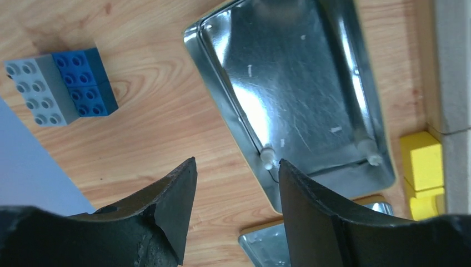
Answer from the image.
If you measured the yellow block at 421,147 with a tape, what would you get along its longest side? No need to be exact. close to 5 centimeters
